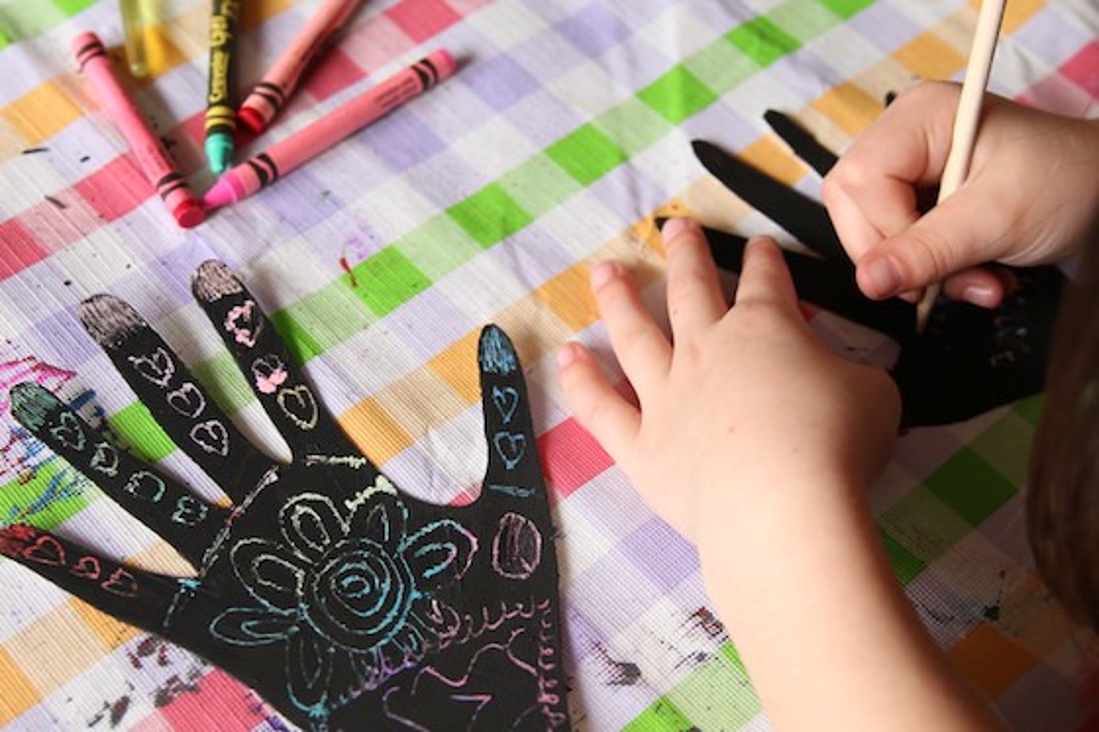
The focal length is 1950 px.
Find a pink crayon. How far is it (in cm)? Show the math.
Position in the image: (330, 130)
Endpoints: (205, 203), (452, 57)
Span in the image = sqrt((452 - 205)^2 + (203 - 57)^2) = 287 px
True span ≈ 8.7 cm
Depth = focal length * true span / span in the image = 1950 * 8.7 / 287 = 59.1 cm
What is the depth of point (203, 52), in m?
0.61
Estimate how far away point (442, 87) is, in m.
0.61
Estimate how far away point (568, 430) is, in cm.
54.1
